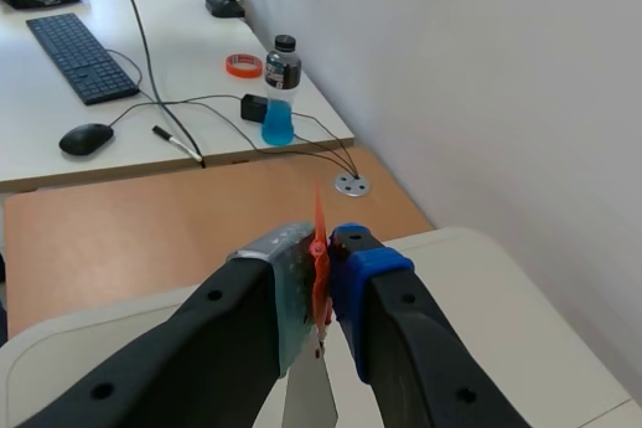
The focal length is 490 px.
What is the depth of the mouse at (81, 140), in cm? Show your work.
True size ≈ 9.8 cm
Edges: (61, 149), (112, 129)
Apparent size = √((112 − 61)² + (149 − 129)²) = 55 px
Distance = focal length × true size ÷ apparent size = 490 × 9.8 ÷ 55 = 87.3 cm
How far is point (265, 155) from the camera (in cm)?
103.0
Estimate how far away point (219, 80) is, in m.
1.180
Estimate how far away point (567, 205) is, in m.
0.678
